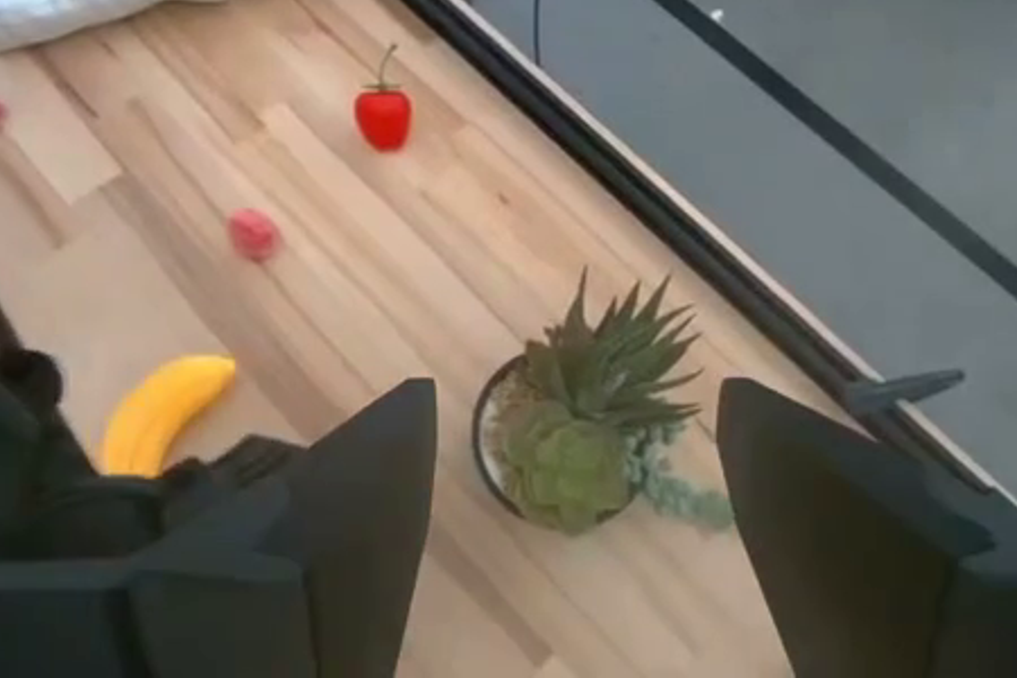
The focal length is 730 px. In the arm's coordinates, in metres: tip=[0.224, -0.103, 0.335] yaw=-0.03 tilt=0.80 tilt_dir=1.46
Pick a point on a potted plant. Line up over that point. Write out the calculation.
Potted plant: pixel (581, 430)
Going straight down, the gripper lands at: (482, 561)
Gap right in the picture ~ 0.048 m
Gap up in the picture ~ 0.060 m
Picture right, in the arm's axes = (cos(yaw), sin(yaw)) = (cos(-0.03), sin(-0.03)) = (1.000, -0.030)
Picture up, in the arm's axes = (-sin(yaw), cos(yaw)) = (0.030, 1.000)
Move = gap right * picture right + gap up * picture up = 0.048 * (1.000, -0.030) + 0.060 * (0.030, 1.000) = (0.050, 0.059) m
Target = tip + move = (0.224, -0.103) + (0.050, 0.059) = (0.274, -0.044) m
Length of the move = sqrt(0.050**2 + 0.059**2) = 0.077 m
Lined up already (within 0.02 m)? 0.077 >= 0.02, so no
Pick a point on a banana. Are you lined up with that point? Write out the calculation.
Banana: pixel (163, 412)
Going straight down, the gripper lands at: (482, 561)
Gap right in the picture ~ -0.185 m
Gap up in the picture ~ 0.073 m
Picture right, in the arm's axes = (cos(yaw), sin(yaw)) = (cos(-0.03), sin(-0.03)) = (1.000, -0.030)
Picture up, in the arm's axes = (-sin(yaw), cos(yaw)) = (0.030, 1.000)
Move = gap right * picture right + gap up * picture up = -0.185 * (1.000, -0.030) + 0.073 * (0.030, 1.000) = (-0.183, 0.079) m
Target = tip + move = (0.224, -0.103) + (-0.183, 0.079) = (0.041, -0.024) m
Length of the move = sqrt((-0.183)**2 + 0.079**2) = 0.199 m
Lined up (within 0.02 m)? 0.199 >= 0.02, so no
